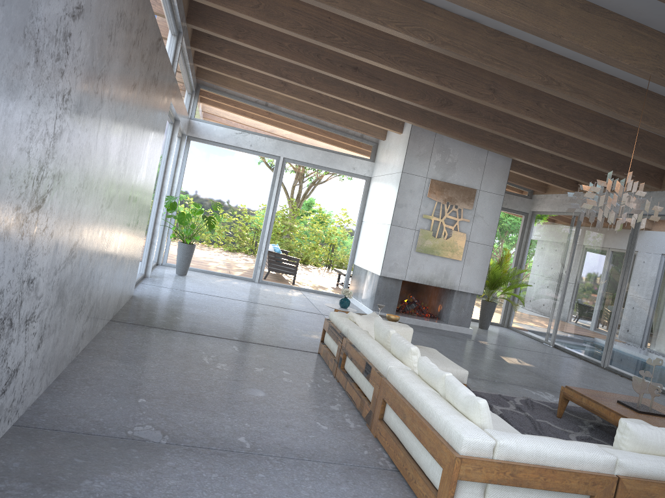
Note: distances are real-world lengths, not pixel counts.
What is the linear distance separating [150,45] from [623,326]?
8644mm

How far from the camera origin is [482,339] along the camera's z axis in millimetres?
10537

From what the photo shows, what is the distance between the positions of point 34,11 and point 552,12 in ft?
13.9

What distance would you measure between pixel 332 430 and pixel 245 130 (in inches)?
342

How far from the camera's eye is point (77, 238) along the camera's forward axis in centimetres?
391

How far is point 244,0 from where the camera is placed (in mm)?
6746

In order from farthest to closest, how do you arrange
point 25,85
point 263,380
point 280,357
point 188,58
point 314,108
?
point 314,108, point 188,58, point 280,357, point 263,380, point 25,85

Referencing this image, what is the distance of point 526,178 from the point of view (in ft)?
41.1

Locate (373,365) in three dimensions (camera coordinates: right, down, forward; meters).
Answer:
(0.34, 0.95, 4.69)

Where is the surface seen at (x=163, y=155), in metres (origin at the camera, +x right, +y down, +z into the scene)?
(-2.72, -1.51, 9.27)

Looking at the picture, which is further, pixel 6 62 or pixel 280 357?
pixel 280 357

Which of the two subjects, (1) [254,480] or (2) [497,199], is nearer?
(1) [254,480]

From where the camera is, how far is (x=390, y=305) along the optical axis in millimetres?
10629

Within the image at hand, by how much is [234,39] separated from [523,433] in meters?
6.10

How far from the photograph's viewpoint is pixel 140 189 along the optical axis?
650 cm

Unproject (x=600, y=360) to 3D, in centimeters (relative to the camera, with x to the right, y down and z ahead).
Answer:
(474, 198, 1020)

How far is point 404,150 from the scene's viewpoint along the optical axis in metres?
10.5

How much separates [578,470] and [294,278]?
30.9 ft

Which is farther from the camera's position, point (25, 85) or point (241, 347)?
point (241, 347)

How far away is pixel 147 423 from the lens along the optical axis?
11.9ft

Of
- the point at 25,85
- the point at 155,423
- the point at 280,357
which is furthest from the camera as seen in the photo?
the point at 280,357

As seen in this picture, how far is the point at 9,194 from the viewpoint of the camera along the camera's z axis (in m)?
2.48

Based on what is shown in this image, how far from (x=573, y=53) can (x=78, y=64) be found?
16.8 ft
